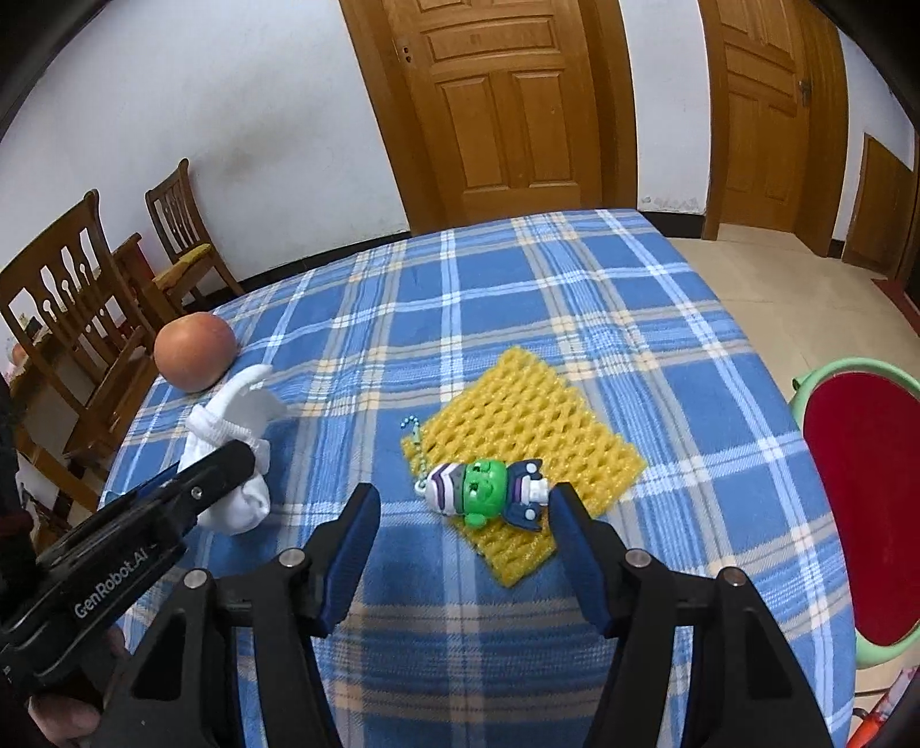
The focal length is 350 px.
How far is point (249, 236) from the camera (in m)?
1.37
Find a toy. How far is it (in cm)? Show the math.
Location: (477, 492)
Opposite edges: (479, 527), (484, 459)
Size in the image = sqrt((484 - 479)^2 + (527 - 459)^2) = 68 px
Physical size ≈ 2.4 cm
Depth = focal length * physical size / size in the image = 350 * 2.4 / 68 = 12.4 cm
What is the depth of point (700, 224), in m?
1.17
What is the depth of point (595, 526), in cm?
8.8
